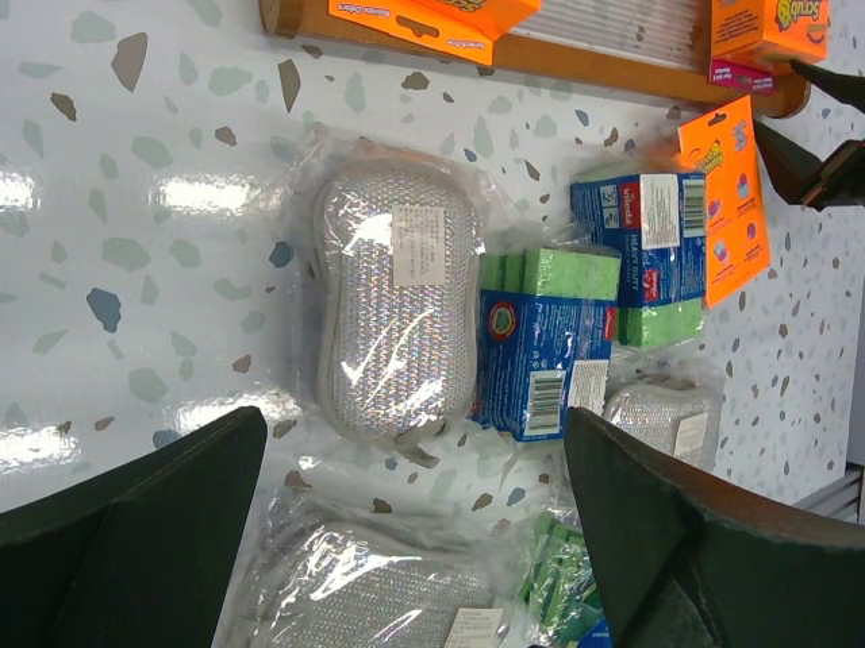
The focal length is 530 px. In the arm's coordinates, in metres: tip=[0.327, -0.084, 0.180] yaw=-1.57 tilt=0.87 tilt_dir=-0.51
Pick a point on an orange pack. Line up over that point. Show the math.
Orange pack: at (758, 34)
Spot straight below the gripper: (270, 343)
Error right in the image ≈ 0.348 m
Error up in the image ≈ 0.218 m
Image right, in the arm's axes = (cos(yaw), sin(yaw)) = (cos(-1.57), sin(-1.57)) = (0.001, -1.000)
Image up, in the arm's axes = (-sin(yaw), cos(yaw)) = (1.000, 0.001)
Move = error right * image right + error up * image up = 0.348 * (0.001, -1.000) + 0.218 * (1.000, 0.001) = (0.218, -0.348) m
Target = tip + move = (0.327, -0.084) + (0.218, -0.348) = (0.545, -0.432) m
Length of the move = sqrt(0.218^2 + (-0.348)^2) = 0.411 m
Lined up before moving (within 0.02 m)? 0.411 >= 0.02, so no
